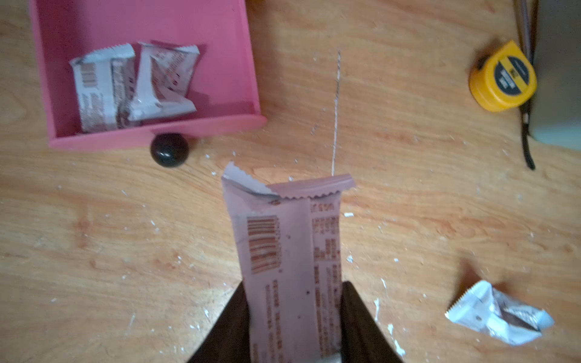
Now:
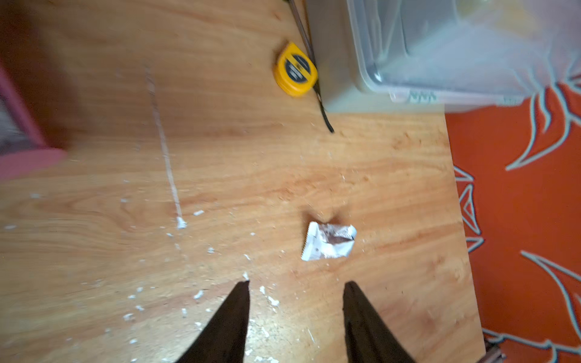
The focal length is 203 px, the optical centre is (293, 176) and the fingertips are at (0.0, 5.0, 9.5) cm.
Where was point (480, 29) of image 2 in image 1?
out of view
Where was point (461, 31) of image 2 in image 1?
out of view
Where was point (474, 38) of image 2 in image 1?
out of view
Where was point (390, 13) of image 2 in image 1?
out of view
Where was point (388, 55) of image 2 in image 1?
out of view
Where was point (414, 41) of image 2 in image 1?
out of view
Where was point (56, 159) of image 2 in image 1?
[255, 126]
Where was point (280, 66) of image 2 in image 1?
[487, 70]
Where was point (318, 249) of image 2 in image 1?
[481, 319]
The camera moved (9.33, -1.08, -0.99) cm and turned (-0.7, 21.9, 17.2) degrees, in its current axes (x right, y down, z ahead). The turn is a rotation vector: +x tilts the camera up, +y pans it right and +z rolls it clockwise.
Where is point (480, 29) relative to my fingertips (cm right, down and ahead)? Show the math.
Same point in image 1: out of view, so can't triangulate
Estimated depth ~ 18.0 cm
Right of the camera ~ 16.7 cm
Down from the camera ~ -12.2 cm
Offset = (right, down, depth) - fingertips = (16.7, -12.2, 18.0) - (0.0, 5.0, 9.5) = (16.7, -17.2, 8.5) cm
Would closing now pinch that exact spot? no
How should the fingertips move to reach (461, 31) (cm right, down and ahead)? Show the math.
Same point in image 1: out of view, so can't triangulate
Estimated depth ~ 17.8 cm
Right of the camera ~ 14.8 cm
Down from the camera ~ -11.9 cm
Offset = (right, down, depth) - fingertips = (14.8, -11.9, 17.8) - (0.0, 5.0, 9.5) = (14.8, -16.9, 8.3) cm
Would closing now pinch that exact spot? no
